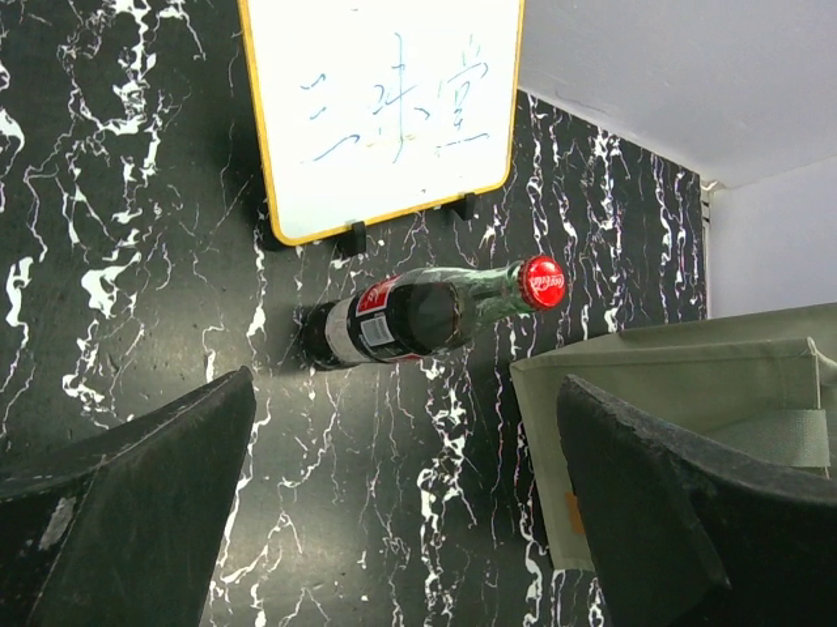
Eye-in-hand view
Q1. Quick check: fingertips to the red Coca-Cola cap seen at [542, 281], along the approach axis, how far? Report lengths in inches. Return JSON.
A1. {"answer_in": 3.7}

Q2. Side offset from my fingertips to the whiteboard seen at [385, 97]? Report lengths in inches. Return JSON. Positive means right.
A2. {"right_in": -0.9}

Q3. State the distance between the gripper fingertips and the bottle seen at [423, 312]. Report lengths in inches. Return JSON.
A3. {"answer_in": 6.7}

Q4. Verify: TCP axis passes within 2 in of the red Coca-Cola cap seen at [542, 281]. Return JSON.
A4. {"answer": false}

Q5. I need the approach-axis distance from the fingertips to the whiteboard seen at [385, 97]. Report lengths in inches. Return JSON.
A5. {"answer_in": 14.2}

